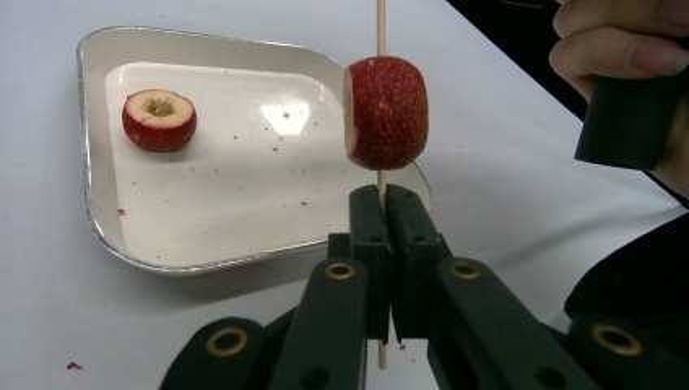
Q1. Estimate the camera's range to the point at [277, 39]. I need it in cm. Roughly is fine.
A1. 27 cm

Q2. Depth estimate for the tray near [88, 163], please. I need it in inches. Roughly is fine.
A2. 5 in

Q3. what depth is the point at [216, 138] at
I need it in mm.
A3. 177 mm

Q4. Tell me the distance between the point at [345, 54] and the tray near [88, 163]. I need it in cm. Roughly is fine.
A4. 23 cm

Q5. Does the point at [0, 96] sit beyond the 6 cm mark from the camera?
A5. yep

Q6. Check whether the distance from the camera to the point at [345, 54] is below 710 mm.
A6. yep

